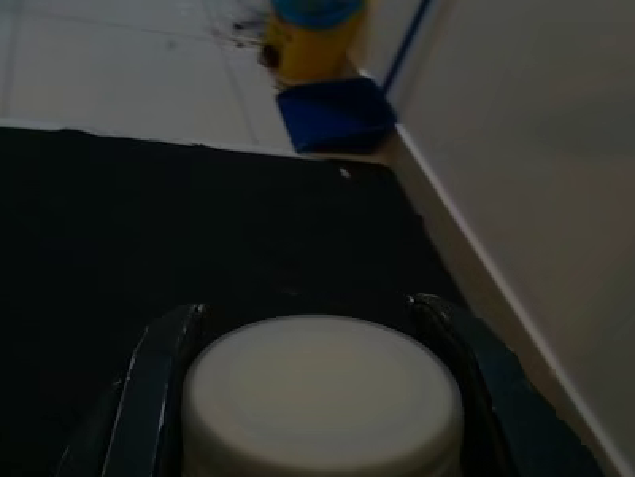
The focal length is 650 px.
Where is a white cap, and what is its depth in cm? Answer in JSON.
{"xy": [323, 428], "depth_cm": 7.0}
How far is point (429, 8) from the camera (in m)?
1.397
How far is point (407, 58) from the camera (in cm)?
147.9
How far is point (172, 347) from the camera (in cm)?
9.0
